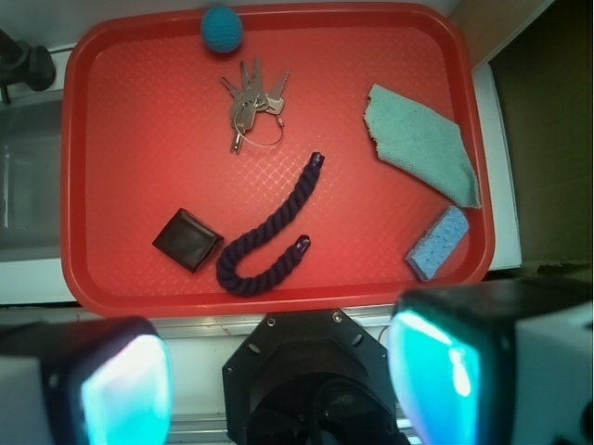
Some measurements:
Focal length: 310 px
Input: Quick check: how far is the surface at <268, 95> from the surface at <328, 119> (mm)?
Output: 64 millimetres.
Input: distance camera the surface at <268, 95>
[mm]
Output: 305 millimetres.
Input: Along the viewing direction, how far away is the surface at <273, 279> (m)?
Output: 0.280 metres.
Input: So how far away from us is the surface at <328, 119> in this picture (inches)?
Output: 12.0 inches.
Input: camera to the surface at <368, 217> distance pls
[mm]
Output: 296 millimetres.
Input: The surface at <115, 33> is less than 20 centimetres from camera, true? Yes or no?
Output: No.
